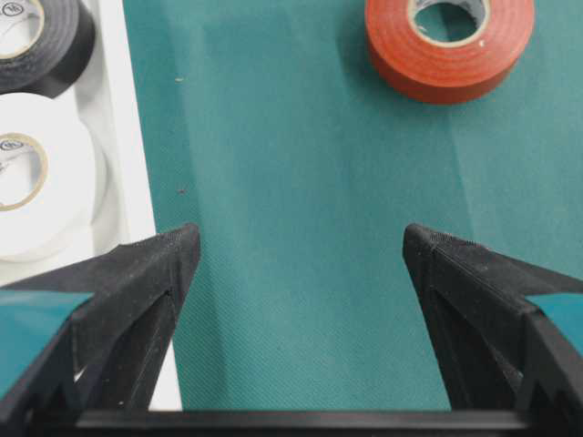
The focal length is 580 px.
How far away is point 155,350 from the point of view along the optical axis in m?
0.14

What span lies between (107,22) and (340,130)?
112mm

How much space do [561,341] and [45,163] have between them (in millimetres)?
229

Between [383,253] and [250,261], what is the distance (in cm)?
5.9

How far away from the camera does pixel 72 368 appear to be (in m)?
0.10

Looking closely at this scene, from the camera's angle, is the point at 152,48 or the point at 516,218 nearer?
the point at 516,218

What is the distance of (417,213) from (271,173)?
0.07 meters

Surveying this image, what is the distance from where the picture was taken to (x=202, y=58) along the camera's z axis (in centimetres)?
28.4

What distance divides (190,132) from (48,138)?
2.50 inches

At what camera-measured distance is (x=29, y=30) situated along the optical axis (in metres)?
0.29

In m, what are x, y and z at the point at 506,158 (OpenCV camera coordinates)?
(0.100, -0.025, 0.257)

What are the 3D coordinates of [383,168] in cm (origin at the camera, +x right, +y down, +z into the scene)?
(4.5, -2.1, 26.2)

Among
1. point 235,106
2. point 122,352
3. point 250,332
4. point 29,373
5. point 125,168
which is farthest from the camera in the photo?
point 235,106

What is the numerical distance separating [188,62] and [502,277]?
0.21 meters

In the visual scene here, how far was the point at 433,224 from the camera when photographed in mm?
254

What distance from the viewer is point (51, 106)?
26.3 centimetres

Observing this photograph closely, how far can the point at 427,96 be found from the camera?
0.848 feet

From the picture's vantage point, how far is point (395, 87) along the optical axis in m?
0.27

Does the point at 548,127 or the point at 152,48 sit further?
the point at 152,48

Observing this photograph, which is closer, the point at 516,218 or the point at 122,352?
the point at 122,352

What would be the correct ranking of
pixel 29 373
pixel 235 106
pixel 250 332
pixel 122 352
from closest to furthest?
1. pixel 29 373
2. pixel 122 352
3. pixel 250 332
4. pixel 235 106

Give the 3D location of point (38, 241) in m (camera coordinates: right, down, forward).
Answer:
(-0.105, 0.012, 0.250)

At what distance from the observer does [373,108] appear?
0.27 m
